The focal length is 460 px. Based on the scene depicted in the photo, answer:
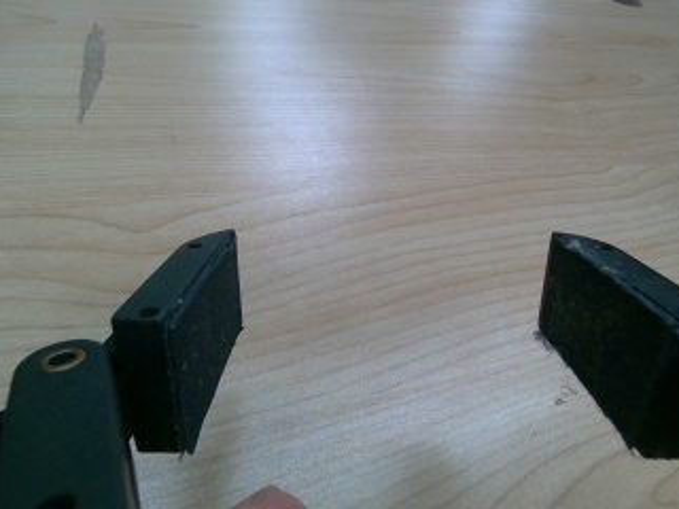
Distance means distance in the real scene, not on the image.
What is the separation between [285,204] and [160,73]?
0.105 metres

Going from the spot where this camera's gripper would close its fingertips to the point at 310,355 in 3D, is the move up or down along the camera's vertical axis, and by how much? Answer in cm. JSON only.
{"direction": "down", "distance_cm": 2.7}

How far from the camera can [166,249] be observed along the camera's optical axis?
5.83 inches

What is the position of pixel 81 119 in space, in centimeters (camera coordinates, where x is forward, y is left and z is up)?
(18.6, 10.4, 5.4)

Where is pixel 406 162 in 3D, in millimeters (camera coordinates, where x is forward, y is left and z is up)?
(202, -29, 41)

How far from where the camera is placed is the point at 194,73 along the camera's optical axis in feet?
0.735

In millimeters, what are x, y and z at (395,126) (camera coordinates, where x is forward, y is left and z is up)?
(221, -27, 62)

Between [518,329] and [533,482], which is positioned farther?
[518,329]

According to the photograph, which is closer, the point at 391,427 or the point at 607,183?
the point at 391,427

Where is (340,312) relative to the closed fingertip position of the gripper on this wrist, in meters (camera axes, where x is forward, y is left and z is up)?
(0.031, 0.011, -0.016)

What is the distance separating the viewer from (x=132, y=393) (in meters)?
0.066

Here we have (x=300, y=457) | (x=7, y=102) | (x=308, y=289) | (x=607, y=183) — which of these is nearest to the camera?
(x=300, y=457)

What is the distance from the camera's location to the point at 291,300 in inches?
5.63

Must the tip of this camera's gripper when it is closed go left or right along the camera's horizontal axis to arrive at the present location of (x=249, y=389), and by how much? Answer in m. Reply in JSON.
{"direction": "left", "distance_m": 0.035}

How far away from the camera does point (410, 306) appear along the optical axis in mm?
149

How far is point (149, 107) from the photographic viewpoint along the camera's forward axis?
199 mm

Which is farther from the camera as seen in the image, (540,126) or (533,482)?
(540,126)

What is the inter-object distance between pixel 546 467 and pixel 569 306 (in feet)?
0.189

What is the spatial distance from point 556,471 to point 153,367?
10.7 centimetres

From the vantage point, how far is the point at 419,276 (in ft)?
0.518

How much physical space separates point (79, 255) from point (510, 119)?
213 millimetres

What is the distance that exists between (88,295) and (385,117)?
0.506ft

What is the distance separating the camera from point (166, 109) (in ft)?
0.655

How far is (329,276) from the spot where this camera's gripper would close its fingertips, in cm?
4.3

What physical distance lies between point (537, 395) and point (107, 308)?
127 millimetres

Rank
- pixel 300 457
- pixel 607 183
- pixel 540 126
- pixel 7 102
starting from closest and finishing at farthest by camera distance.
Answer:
1. pixel 300 457
2. pixel 7 102
3. pixel 607 183
4. pixel 540 126

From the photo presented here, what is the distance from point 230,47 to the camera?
0.248 m
